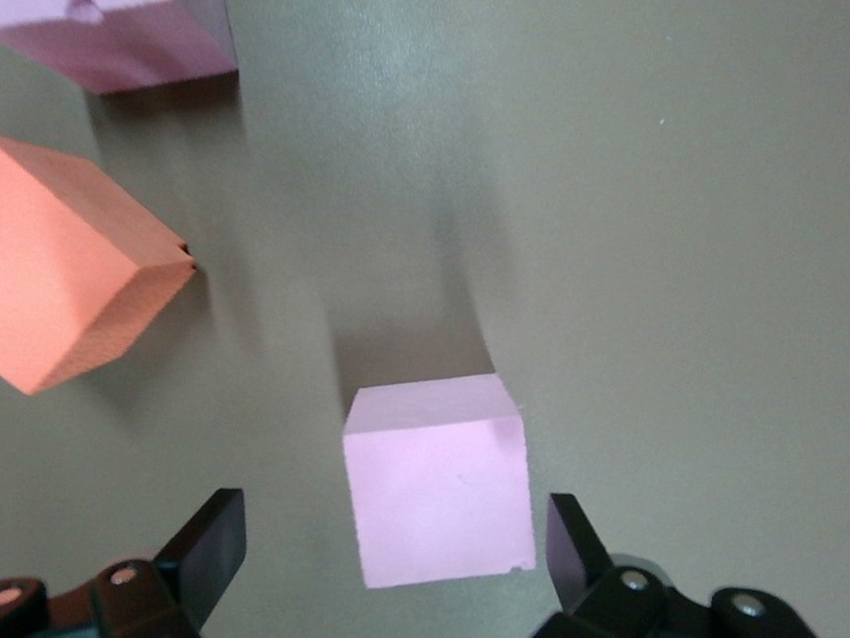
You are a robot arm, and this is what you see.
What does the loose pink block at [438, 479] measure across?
roughly 62 mm
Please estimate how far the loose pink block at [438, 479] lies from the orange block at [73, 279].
About 136 mm apart.
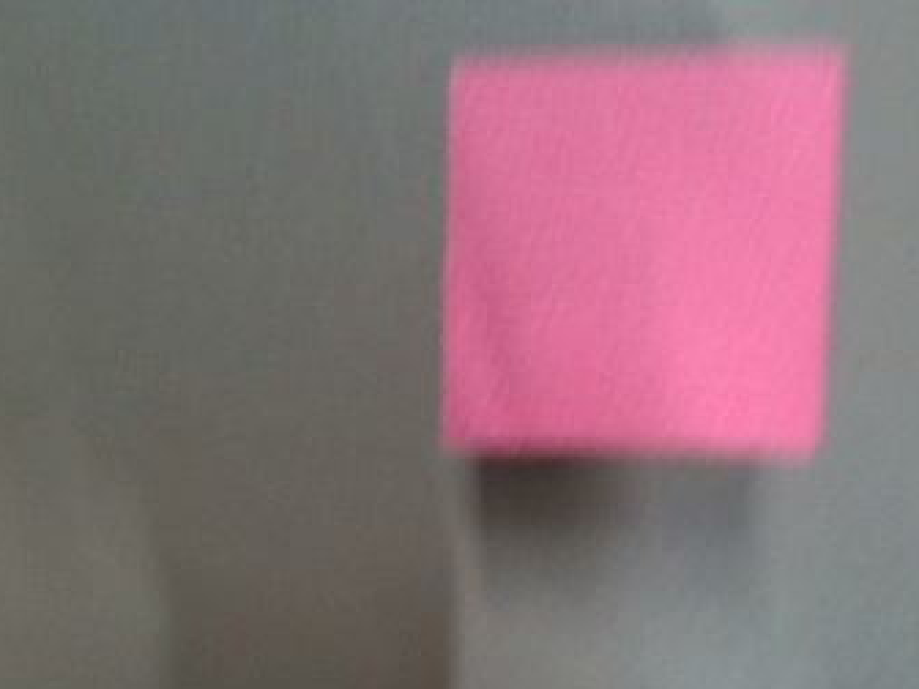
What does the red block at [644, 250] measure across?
roughly 59 mm
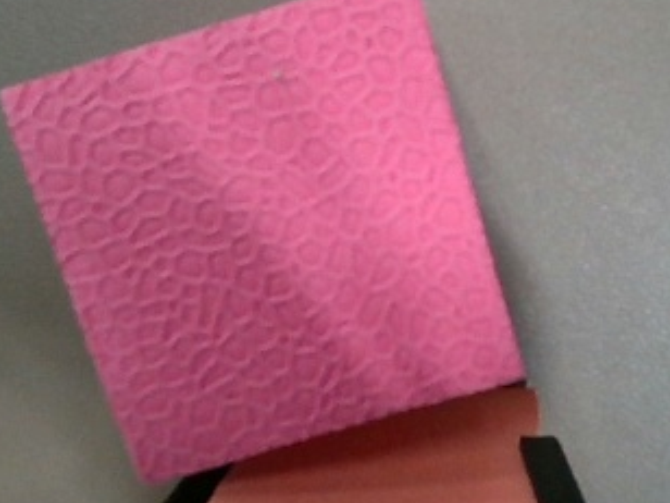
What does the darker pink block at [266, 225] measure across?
roughly 58 mm
